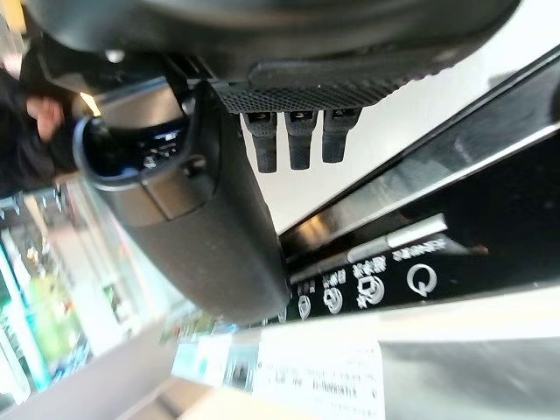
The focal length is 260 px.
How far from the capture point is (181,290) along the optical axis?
0.286 feet

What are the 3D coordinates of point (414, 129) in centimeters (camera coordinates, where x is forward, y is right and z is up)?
(11.5, 5.9, 3.9)

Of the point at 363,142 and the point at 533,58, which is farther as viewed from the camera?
the point at 363,142

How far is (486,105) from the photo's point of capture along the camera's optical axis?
0.309 feet

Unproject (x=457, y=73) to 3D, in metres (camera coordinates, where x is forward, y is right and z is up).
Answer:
(0.102, 0.069, 0.056)

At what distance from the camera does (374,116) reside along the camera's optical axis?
132mm

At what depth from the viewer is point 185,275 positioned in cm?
7.8

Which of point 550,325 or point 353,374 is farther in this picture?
point 353,374

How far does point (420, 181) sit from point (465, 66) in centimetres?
4.5

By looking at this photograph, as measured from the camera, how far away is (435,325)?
4.13 inches

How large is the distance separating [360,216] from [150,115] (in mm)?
103

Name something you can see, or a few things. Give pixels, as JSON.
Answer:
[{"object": "person", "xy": [36, 123]}]

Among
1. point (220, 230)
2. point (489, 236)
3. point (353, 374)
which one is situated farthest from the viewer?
point (353, 374)

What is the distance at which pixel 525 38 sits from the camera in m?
0.084

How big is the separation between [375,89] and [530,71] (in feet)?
0.210

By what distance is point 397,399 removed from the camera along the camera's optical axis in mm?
115

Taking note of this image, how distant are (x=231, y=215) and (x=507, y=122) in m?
0.097

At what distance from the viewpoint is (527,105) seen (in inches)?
3.31
